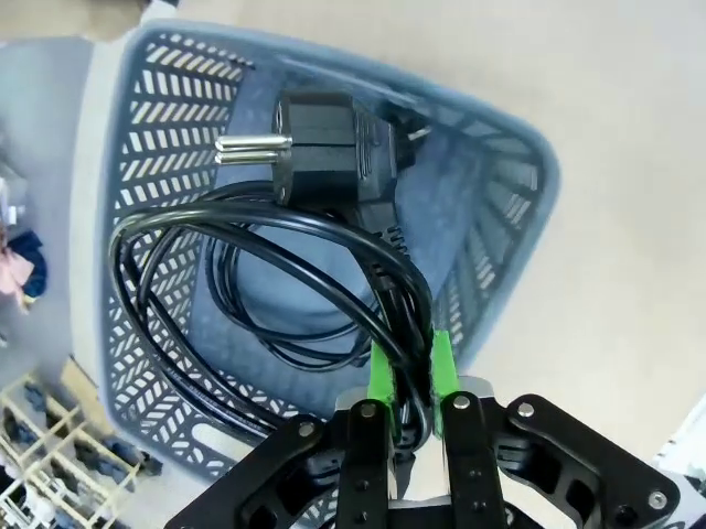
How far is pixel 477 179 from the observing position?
0.266 metres

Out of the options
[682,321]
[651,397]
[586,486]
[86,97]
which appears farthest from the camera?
[86,97]

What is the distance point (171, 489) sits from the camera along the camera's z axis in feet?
6.670

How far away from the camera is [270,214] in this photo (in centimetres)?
11.4

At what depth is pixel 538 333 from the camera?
296 mm

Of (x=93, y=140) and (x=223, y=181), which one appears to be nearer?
(x=223, y=181)

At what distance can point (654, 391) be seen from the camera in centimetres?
28.7

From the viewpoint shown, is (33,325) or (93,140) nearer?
(93,140)

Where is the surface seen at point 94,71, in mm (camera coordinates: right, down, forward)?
(-1079, -828, 1261)

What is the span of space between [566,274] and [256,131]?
26.2 centimetres

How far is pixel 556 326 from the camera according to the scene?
29.1 centimetres

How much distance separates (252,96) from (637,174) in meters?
0.297

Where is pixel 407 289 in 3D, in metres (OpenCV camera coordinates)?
(0.017, 0.006, 0.130)

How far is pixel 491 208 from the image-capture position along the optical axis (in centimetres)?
23.3

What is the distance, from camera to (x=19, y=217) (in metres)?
1.595

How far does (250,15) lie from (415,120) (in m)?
0.157

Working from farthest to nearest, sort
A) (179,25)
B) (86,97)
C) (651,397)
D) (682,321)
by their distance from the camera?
(86,97)
(651,397)
(682,321)
(179,25)

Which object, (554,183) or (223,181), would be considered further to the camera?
(223,181)

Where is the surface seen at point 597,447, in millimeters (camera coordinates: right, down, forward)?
(61, 45, 81)

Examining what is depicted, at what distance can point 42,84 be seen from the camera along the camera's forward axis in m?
1.346

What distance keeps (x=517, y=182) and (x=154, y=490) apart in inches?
109.57

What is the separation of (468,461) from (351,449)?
0.029m

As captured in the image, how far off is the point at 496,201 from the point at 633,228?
131mm
